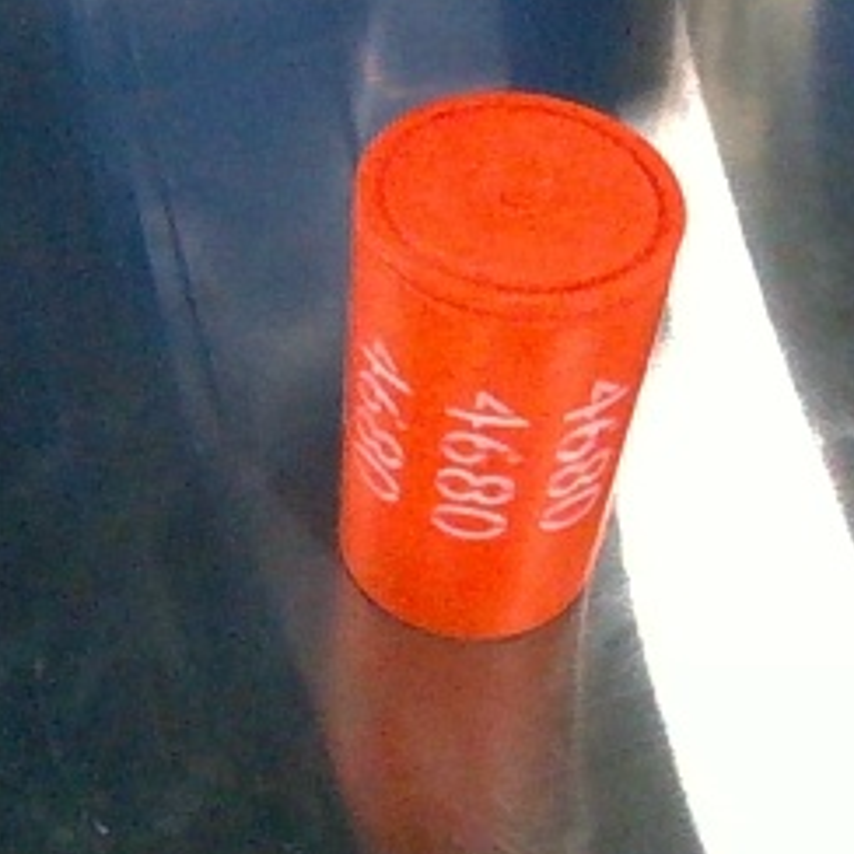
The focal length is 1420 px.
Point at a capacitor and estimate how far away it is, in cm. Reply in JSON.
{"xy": [509, 372], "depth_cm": 20.1}
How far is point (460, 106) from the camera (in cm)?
22.0
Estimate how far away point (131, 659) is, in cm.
24.4
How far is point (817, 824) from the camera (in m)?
0.227
